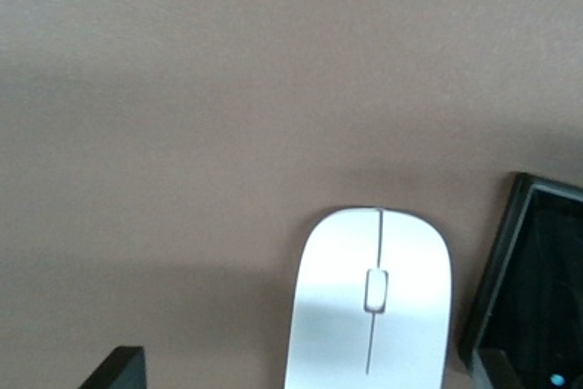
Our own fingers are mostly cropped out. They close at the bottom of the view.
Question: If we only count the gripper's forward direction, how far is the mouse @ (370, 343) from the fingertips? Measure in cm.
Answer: Approximately 3.9cm

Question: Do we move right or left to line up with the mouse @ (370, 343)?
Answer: Right

